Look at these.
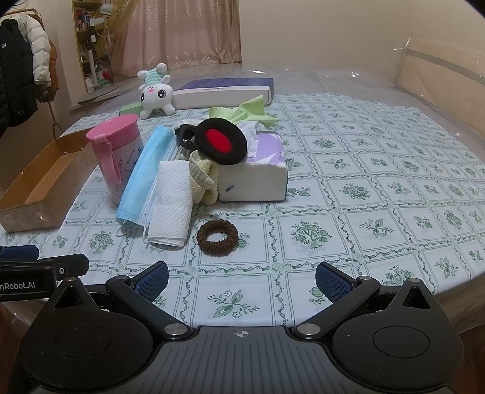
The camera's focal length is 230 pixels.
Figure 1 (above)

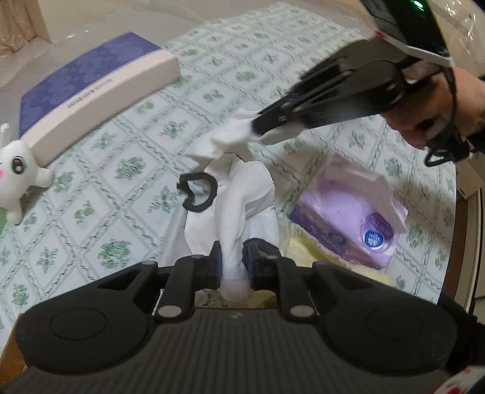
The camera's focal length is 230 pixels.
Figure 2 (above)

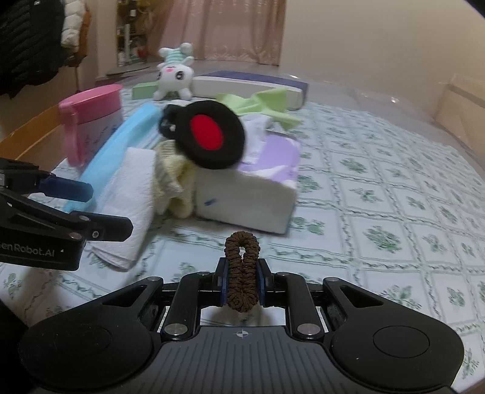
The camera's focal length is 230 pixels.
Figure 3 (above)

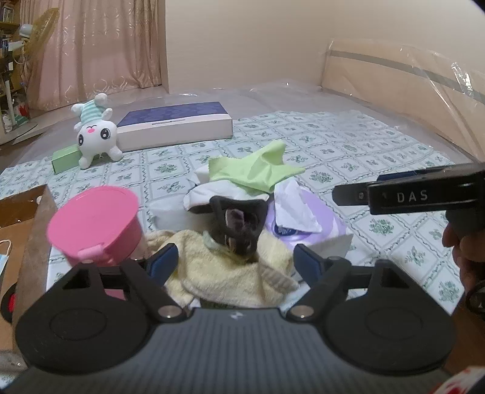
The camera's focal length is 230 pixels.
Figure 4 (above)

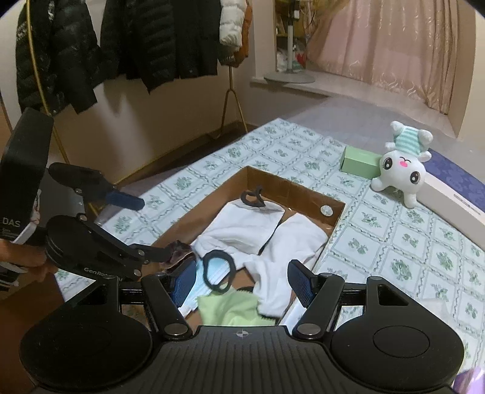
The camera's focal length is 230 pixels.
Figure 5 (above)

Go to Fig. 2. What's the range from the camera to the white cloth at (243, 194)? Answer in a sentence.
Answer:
In camera coordinates, the white cloth at (243, 194) has a depth of 16.3 centimetres.
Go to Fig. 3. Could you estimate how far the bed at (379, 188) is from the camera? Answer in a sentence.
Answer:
The z-distance from the camera to the bed at (379, 188) is 31.9 centimetres.
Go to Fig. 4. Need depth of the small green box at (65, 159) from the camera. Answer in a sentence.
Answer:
The z-distance from the camera to the small green box at (65, 159) is 49.7 centimetres.
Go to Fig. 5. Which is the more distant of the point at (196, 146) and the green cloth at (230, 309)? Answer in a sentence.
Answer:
Of the point at (196, 146) and the green cloth at (230, 309), the one sitting further away is the point at (196, 146).
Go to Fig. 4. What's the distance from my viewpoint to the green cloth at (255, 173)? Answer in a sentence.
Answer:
The green cloth at (255, 173) is at a depth of 29.9 centimetres.
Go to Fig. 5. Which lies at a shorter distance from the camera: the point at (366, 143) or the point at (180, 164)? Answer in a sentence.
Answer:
Between the point at (180, 164) and the point at (366, 143), the nearer to the camera turns out to be the point at (366, 143).
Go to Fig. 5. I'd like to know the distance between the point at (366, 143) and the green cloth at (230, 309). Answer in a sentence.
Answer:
Measured in 3D, the distance from the point at (366, 143) to the green cloth at (230, 309) is 68.5 centimetres.
